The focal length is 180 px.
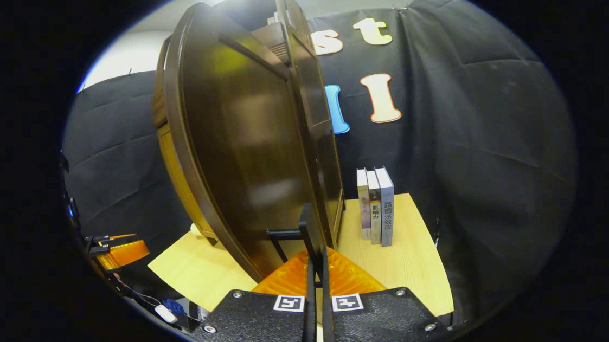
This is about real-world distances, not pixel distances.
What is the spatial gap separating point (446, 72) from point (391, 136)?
50.1 cm

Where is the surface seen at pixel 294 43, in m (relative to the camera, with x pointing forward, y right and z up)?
(0.299, -0.031, 0.335)

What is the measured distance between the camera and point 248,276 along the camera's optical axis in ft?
1.45

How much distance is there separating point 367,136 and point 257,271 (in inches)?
35.50

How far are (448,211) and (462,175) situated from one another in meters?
0.23

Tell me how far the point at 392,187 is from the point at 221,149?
0.40 metres

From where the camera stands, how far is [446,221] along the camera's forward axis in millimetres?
621

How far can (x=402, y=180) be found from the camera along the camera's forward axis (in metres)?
0.88

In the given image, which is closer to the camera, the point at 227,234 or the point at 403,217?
the point at 227,234

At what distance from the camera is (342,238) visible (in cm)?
56.3

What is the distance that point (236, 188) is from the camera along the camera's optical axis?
0.401 ft

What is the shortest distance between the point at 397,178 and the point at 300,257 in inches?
36.62

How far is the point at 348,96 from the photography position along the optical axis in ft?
2.76

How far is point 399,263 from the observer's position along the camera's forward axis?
1.206ft

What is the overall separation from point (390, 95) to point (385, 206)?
70.8 centimetres

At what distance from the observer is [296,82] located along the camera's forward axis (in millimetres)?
290

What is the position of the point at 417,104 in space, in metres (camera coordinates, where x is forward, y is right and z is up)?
(0.701, 0.581, 0.396)

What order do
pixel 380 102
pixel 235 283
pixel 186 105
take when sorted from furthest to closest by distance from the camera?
1. pixel 380 102
2. pixel 235 283
3. pixel 186 105

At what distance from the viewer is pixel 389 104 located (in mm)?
781

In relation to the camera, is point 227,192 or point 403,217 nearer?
point 227,192

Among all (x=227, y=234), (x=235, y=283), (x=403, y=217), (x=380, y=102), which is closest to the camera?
(x=227, y=234)

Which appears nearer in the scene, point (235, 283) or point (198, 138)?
point (198, 138)

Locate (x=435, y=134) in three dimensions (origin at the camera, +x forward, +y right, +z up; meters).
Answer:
(0.592, 0.577, 0.189)
